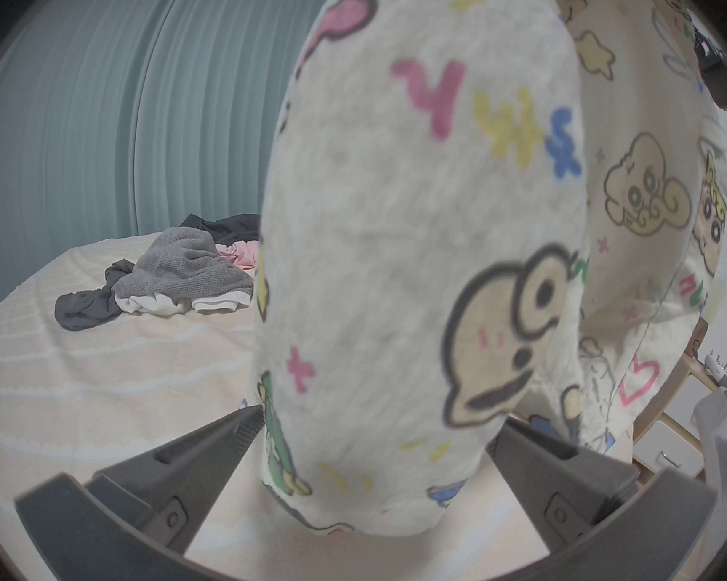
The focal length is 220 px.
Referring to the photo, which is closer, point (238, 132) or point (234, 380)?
point (234, 380)

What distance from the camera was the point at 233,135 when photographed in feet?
3.334

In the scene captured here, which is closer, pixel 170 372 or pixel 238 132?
pixel 170 372

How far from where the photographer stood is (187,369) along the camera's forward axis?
0.176 metres

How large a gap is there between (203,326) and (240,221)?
34.9 centimetres

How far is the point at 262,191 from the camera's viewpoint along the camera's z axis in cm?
124.5

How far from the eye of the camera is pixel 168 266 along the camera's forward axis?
26.1 cm

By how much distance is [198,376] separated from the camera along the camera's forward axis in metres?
0.172

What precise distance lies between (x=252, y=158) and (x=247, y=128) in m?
0.193

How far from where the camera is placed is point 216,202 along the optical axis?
112.0 cm

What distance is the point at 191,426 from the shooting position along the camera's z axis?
0.408 feet

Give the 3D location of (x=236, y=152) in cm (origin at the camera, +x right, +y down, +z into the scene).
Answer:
(-75.8, -83.2, 107.1)

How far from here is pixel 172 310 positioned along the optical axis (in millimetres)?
248

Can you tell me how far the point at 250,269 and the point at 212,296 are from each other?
0.193 m

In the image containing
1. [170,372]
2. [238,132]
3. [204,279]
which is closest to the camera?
[170,372]

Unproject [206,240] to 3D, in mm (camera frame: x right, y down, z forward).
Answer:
(-293, -97, 350)

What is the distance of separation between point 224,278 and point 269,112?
138.4 cm

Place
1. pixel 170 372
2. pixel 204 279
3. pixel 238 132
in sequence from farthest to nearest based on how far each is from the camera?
pixel 238 132
pixel 204 279
pixel 170 372

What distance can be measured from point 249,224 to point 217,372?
0.437 m

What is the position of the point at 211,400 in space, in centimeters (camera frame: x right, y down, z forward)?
(-13.3, 9.4, 15.2)

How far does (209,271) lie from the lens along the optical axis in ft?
0.937

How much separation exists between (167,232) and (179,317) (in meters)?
0.181
